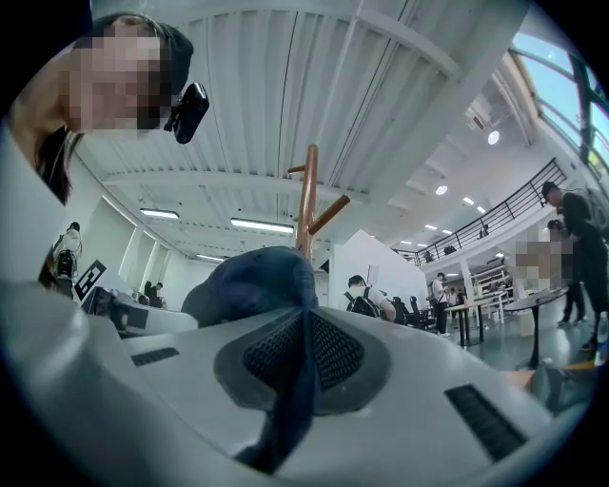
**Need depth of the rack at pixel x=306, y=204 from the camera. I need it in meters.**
0.296 m

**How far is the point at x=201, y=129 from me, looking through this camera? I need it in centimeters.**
127.9 cm

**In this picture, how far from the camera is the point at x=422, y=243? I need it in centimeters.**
663.2 cm

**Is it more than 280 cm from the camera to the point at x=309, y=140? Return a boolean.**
False

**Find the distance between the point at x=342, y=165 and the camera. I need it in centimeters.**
174.0 cm

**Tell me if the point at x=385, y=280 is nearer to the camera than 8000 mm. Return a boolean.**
True

